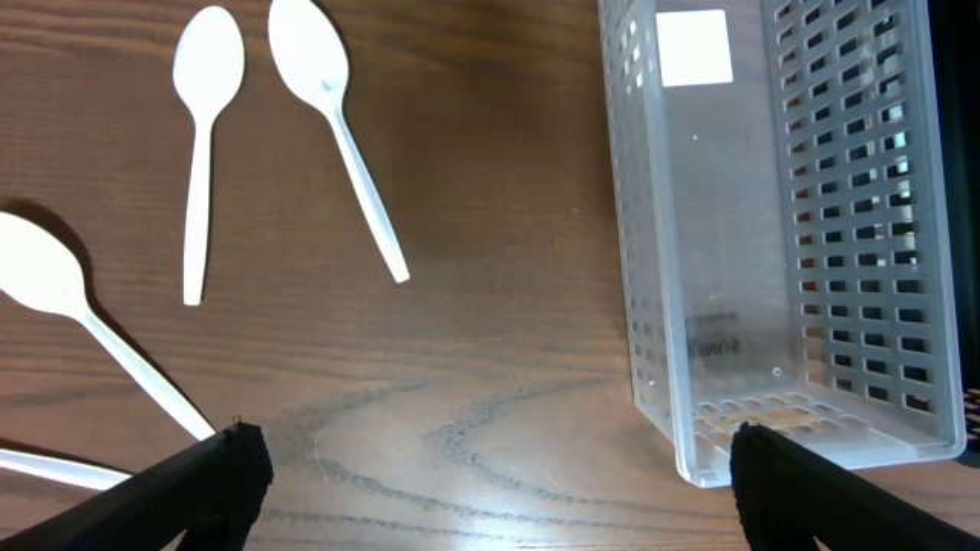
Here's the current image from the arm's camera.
alignment move for the white spoon at (303, 40) in mm? Count right and down as positive.
=> (-108, -69)
How far should you strafe to line up with the white utensil handle at (155, 383) in mm? Positive means right.
=> -189
Camera view: the white basket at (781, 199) left or right of the gripper?
=> right
gripper pushed 65 mm where it points... still short of the white utensil handle at (155, 383)? (Y/N)
=> Y
How far in front of the end effector tip, along its axis, is the white basket in mm?
=> 224
